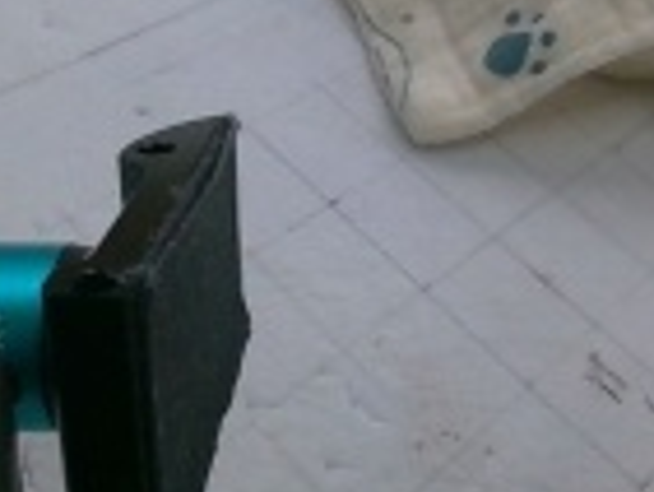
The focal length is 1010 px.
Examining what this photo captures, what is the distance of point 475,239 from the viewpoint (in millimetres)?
186

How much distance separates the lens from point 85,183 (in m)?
0.179

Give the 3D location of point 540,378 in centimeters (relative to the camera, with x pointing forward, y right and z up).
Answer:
(17.0, 3.6, -2.2)

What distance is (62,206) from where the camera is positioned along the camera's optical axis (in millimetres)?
175

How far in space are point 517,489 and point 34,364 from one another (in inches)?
3.82

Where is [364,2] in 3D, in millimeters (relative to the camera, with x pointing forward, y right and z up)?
(220, 8, 54)

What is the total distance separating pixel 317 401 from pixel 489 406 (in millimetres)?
28

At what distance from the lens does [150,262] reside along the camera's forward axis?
0.248 ft

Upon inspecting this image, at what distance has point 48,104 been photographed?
189mm

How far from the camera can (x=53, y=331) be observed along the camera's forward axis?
0.240 feet

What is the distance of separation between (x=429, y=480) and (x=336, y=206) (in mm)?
54

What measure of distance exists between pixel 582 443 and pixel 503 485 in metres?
0.016

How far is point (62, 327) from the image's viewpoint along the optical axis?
7.3cm

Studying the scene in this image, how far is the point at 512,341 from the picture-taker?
17.3cm

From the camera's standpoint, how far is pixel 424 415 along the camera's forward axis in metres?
0.162

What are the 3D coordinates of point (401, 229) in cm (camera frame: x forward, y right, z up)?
(18.5, 1.4, 0.3)

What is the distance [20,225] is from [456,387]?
7.7cm
